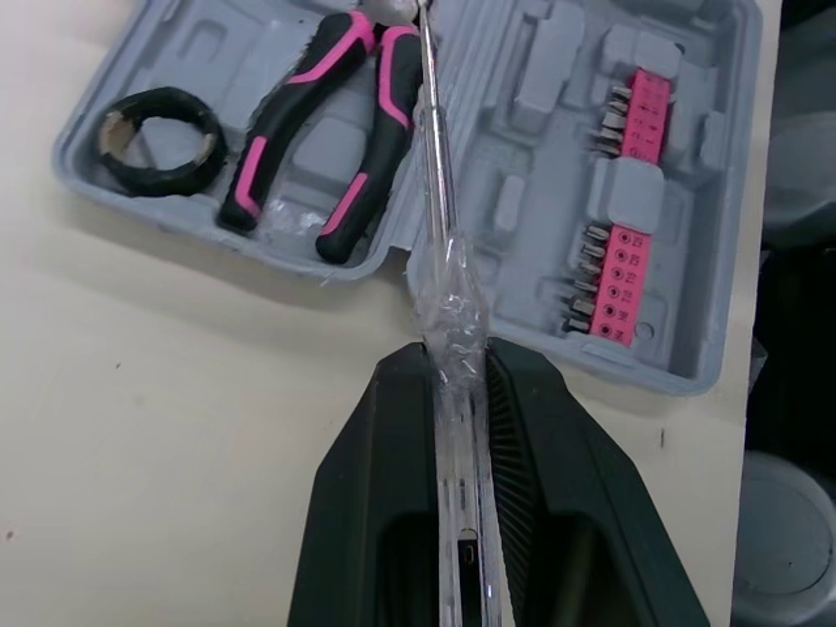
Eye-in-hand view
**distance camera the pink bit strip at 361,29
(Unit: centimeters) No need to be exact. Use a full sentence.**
The distance from the camera to the pink bit strip at 361,29 is 20 centimeters.

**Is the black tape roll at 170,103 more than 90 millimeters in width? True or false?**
false

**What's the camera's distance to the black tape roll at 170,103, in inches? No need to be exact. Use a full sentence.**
The distance between the lens and the black tape roll at 170,103 is 7 inches.

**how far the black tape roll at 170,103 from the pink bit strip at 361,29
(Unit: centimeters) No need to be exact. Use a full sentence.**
Measured in 3D, the distance from the black tape roll at 170,103 to the pink bit strip at 361,29 is 8 centimeters.

